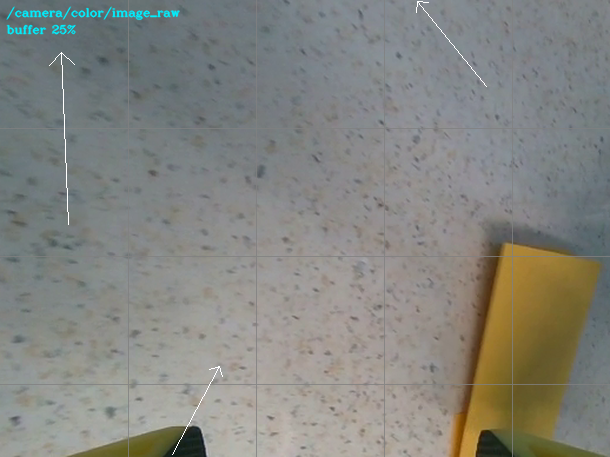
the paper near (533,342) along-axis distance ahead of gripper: 6.5 inches.
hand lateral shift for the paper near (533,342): Right: 4.6 inches.
